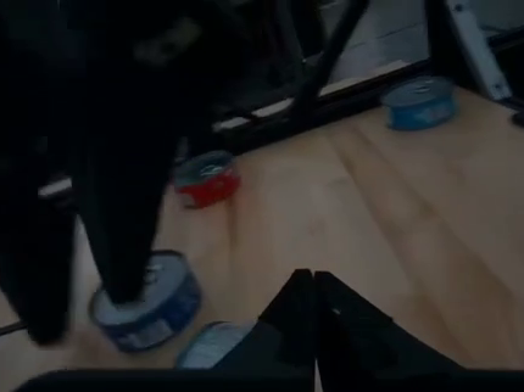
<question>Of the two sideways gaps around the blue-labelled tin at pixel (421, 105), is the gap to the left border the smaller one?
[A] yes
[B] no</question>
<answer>[B]</answer>
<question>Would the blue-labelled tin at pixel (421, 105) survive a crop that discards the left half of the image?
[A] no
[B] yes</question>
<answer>[B]</answer>
